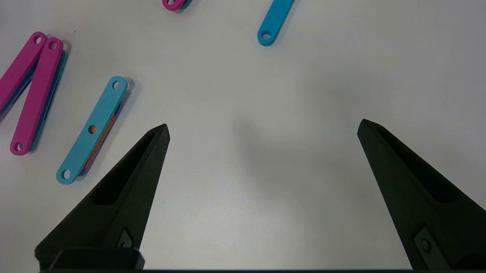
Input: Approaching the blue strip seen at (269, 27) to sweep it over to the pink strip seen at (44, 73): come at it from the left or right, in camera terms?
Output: right
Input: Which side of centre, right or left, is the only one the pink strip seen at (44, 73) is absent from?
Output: right
